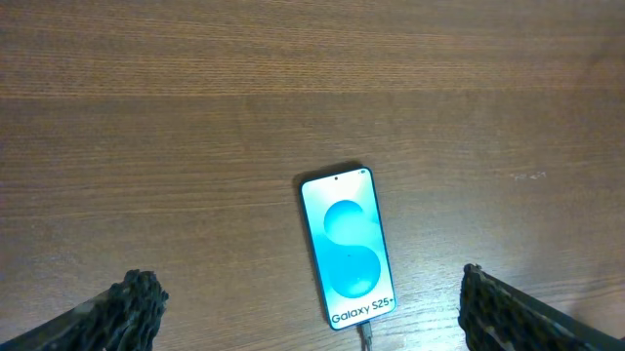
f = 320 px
The spot at pixel column 600, row 318 sits deeper in the scene than the spot at pixel column 334, row 38, by 11.1 cm.
The spot at pixel column 599, row 94 appears at a camera distance of 40.0 cm.
Seen from the camera, the spot at pixel column 289, row 119 lies at a depth of 30.4 cm.
Between the spot at pixel column 43, row 93 and the spot at pixel column 459, row 126, the one that lies farther from the camera is the spot at pixel column 459, row 126.
Along the camera's viewing axis, the spot at pixel column 474, row 126 is 35.5 cm out.
In the real scene, the spot at pixel column 474, row 126 and the spot at pixel column 289, row 119 are separated by 21.0 cm, point to point.
